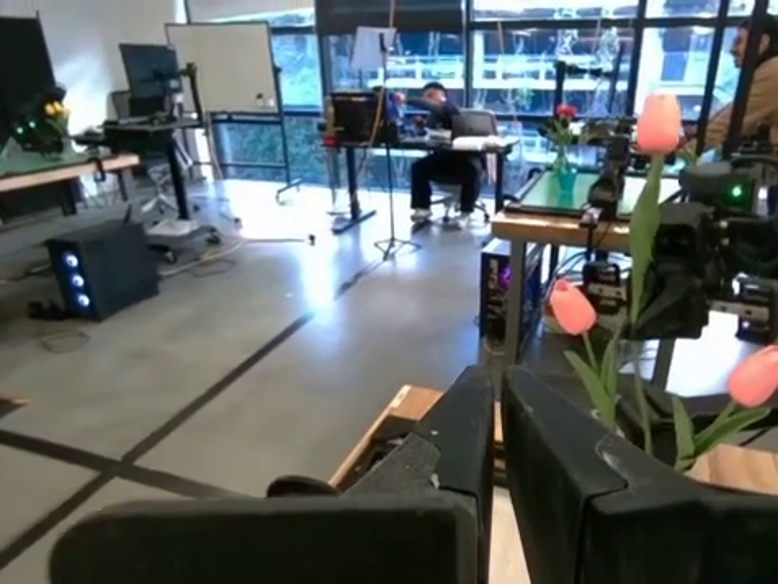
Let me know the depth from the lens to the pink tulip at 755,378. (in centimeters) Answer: I'd estimate 37.1 centimeters.
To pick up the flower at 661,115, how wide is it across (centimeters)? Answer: Best guess: 3.1 centimeters.
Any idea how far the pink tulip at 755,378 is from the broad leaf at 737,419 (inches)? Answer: About 1.8 inches.
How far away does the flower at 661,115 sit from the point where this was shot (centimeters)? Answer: Close to 40.4 centimeters.
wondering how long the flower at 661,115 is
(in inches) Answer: 1.8 inches or so.
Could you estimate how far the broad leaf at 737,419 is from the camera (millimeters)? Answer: 400 millimeters from the camera.
